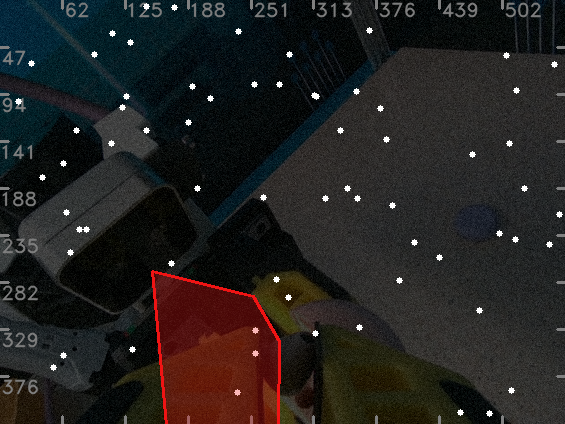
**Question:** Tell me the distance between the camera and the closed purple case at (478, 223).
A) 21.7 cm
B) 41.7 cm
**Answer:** B

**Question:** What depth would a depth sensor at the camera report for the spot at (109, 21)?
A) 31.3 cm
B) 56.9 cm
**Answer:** B

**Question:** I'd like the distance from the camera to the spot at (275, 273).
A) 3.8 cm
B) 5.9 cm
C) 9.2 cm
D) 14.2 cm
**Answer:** D

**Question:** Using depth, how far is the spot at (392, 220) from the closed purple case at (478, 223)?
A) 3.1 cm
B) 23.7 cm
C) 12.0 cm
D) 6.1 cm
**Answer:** C

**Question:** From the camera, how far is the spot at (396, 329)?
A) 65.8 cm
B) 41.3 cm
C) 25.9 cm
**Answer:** B

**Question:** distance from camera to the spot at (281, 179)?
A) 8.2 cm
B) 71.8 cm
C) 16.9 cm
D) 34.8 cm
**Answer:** B

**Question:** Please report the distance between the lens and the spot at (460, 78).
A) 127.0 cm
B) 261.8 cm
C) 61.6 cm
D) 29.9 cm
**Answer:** C

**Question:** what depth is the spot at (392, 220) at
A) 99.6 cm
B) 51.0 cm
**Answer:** B

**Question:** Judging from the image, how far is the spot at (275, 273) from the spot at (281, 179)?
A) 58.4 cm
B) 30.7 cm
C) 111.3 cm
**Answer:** A

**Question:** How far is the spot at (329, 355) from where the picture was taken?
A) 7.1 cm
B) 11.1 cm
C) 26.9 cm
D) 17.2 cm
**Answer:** A

